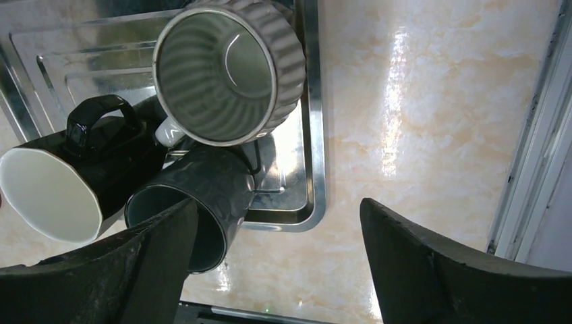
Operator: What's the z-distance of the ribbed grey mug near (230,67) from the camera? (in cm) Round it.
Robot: 25
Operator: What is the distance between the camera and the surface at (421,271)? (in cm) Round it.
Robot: 8
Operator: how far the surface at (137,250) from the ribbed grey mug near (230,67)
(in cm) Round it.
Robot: 20
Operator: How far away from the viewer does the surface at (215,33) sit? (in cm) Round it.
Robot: 23
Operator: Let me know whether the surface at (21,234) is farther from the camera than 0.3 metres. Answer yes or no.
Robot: Yes.
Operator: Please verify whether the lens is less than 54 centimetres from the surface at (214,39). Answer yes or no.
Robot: Yes.
